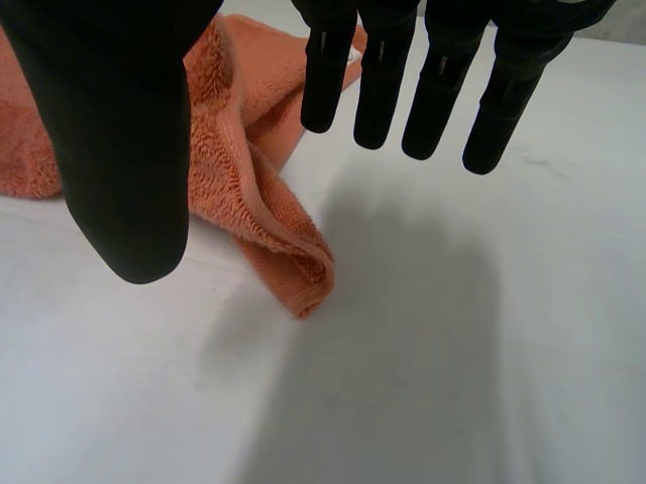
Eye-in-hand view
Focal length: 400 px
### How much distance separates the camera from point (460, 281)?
Approximately 19.0 cm

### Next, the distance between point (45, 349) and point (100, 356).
Approximately 2.3 cm

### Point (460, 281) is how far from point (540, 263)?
Approximately 4.8 cm

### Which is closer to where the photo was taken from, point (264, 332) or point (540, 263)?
Point (264, 332)

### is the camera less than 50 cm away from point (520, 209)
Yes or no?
Yes

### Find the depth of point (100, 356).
Approximately 15.4 cm

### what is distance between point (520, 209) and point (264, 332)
Approximately 16.6 cm

